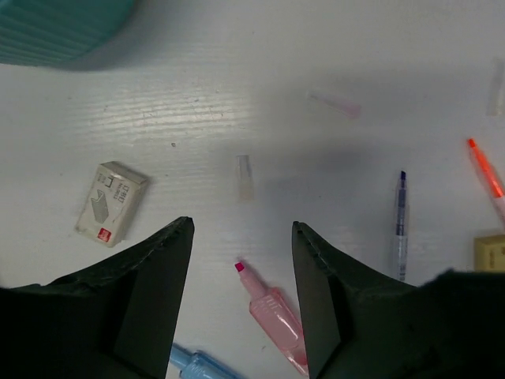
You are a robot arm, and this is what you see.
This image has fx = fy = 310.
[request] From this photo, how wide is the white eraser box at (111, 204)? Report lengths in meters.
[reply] 0.033 m
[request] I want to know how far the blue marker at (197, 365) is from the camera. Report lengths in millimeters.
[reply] Looks like 251 mm.
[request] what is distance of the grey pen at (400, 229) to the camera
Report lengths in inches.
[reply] The camera is 8.8 in from the grey pen at (400, 229).
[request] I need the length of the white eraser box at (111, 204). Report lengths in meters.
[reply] It measures roughly 0.057 m.
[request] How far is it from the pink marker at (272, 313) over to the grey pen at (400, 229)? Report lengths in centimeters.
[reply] Best guess: 11.3 cm.
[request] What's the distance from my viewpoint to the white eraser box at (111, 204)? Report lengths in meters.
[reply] The depth is 0.214 m.
